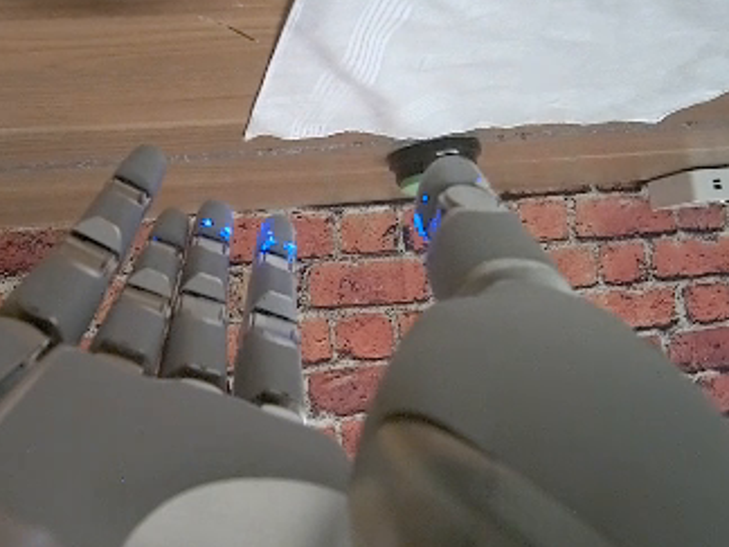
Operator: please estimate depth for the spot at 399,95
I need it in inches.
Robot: Looks like 13.5 in.
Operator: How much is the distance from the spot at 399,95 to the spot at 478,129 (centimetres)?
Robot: roughly 16.0 cm
